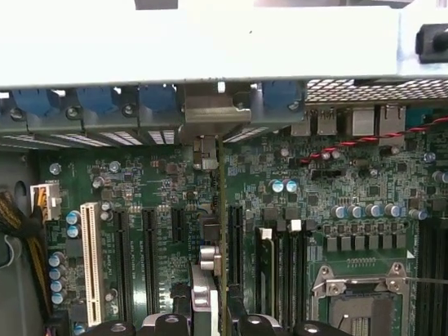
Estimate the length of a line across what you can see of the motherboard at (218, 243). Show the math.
Physical span ≈ 27.6 cm
Endpoints: (47, 245), (420, 241)
Span in pixels = √((420 - 47)² + (245 - 241)²) = 373 px
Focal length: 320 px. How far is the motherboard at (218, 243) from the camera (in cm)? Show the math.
Distance = focal length · physical span / span in pixels = 320 · 27.6 / 373 = 23.7 cm
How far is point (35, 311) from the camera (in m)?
0.220
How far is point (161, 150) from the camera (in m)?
0.226
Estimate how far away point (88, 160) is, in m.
0.225
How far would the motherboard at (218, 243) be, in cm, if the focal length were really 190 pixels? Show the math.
Distance = focal length · physical span / span in pixels = 190 · 27.6 / 373 = 14.1 cm
